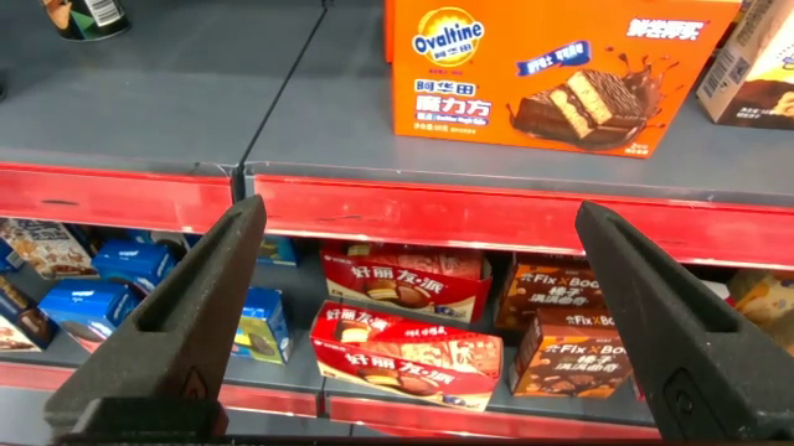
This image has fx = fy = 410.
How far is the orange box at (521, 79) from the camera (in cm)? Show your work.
Real size ≈ 16.9 cm
Endpoints: (392, 79), (695, 79)
Apparent size = 695 − 392 = 303 px
Distance = focal length × real size ÷ apparent size = 410 × 16.9 ÷ 303 = 22.9 cm
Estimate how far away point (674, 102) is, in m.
0.230
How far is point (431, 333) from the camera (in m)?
0.495
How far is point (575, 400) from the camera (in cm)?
53.3
